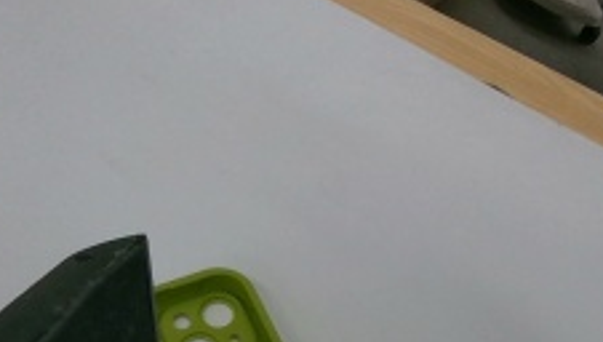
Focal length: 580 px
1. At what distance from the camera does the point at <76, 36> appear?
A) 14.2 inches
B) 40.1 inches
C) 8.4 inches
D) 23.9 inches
A
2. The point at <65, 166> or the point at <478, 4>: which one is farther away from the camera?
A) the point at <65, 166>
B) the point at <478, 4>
B
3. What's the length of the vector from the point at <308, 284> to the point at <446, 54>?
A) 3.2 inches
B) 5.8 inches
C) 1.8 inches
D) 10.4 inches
D
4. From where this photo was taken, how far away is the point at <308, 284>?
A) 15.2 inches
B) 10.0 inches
B
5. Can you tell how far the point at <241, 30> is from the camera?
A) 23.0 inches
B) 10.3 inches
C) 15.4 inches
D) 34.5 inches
C
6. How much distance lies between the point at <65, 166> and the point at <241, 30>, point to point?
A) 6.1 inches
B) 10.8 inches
A
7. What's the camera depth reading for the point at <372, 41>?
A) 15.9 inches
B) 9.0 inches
A
